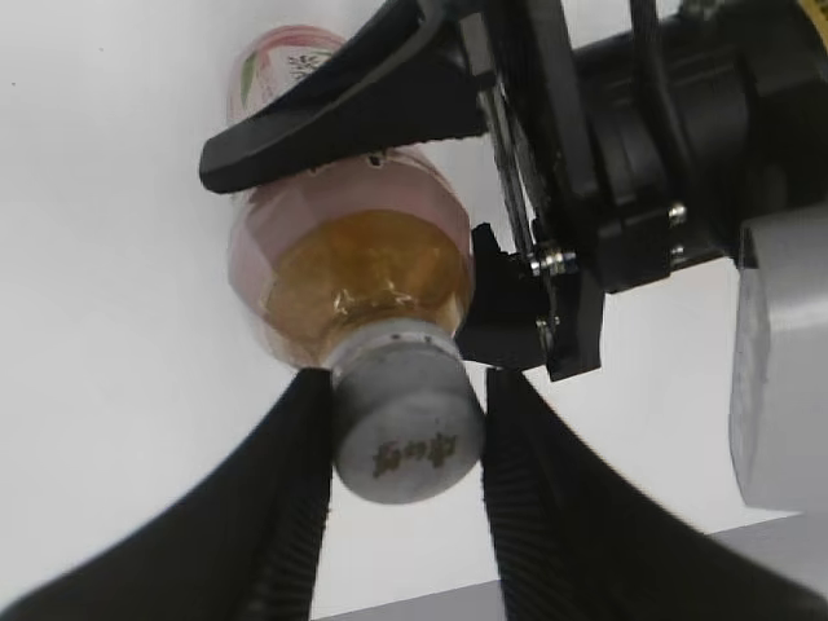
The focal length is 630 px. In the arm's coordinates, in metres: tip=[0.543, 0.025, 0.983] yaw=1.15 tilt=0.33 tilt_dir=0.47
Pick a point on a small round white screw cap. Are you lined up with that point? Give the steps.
Small round white screw cap: pixel (403, 435)
Going straight down, the gripper lands at: (411, 420)
Offset right in the image ≈ -0.004 m
Offset up in the image ≈ 0.008 m (measured in the arm's xy plane; from this camera angle, the point appears below the landing spot)
Image right, in the arm's axes = (cos(yaw), sin(yaw)) = (cos(1.15), sin(1.15)) = (0.408, 0.913)
Image up, in the arm's axes = (-sin(yaw), cos(yaw)) = (-0.913, 0.408)
Move = offset right × image right + offset up × image up = -0.004 × (0.408, 0.913) + 0.008 × (-0.913, 0.408) = (-0.009, 0.000) m
Target = tip + move = (0.543, 0.025) + (-0.009, 0.000) = (0.534, 0.025) m
Length of the move = √((-0.009)² + 0.000²) = 0.009 m
Lined up (within 0.02 m)? 0.009 < 0.02, so yes
